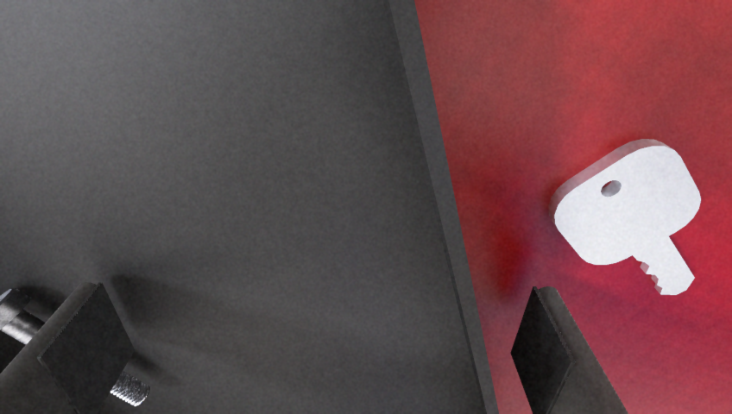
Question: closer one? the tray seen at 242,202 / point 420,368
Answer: tray seen at 242,202

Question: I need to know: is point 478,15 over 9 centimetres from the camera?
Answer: no

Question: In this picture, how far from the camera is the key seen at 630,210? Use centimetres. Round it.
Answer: 8

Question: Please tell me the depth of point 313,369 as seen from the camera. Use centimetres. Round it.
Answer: 11

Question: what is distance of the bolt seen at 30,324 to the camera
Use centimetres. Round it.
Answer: 9

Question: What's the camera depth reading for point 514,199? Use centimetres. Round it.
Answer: 8

